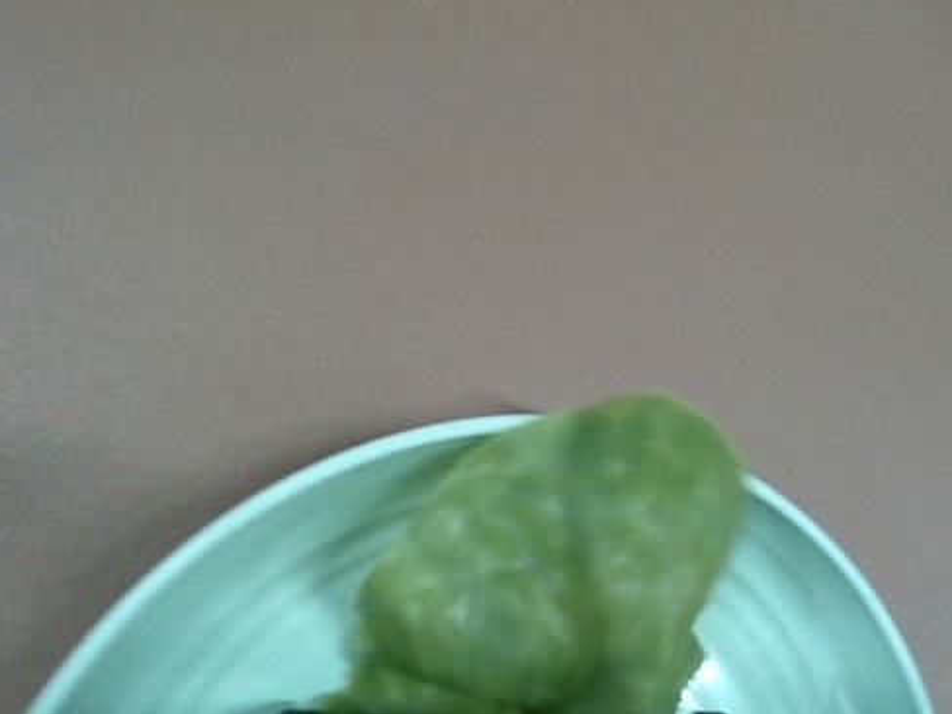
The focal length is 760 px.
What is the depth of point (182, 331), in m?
0.14
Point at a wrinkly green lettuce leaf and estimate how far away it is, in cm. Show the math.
Location: (528, 650)
Edge pixels: (353, 646), (678, 691)
Size in pixels = sqrt((678 - 353)^2 + (691 - 646)^2) = 328 px
True size: about 6.1 cm
Distance = focal length * true size / size in pixels = 760 * 6.1 / 328 = 14.1 cm
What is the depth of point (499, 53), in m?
0.17
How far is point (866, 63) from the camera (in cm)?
21.2
